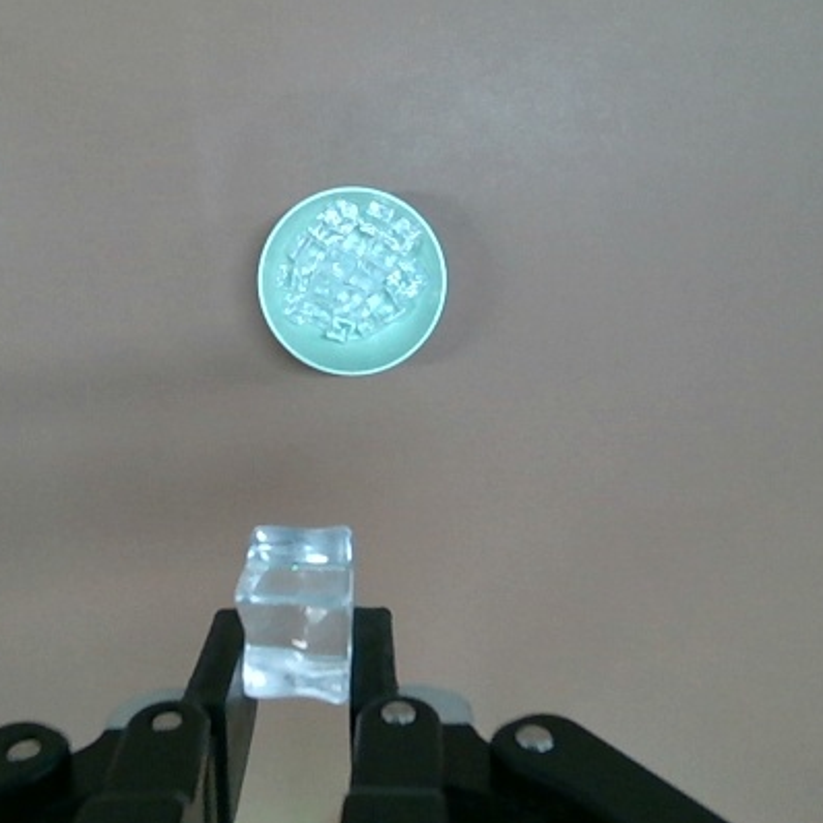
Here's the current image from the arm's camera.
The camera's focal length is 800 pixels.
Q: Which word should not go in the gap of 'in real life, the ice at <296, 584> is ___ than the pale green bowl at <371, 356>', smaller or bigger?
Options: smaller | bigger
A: bigger
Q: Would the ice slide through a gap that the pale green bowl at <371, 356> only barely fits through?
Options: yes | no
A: yes
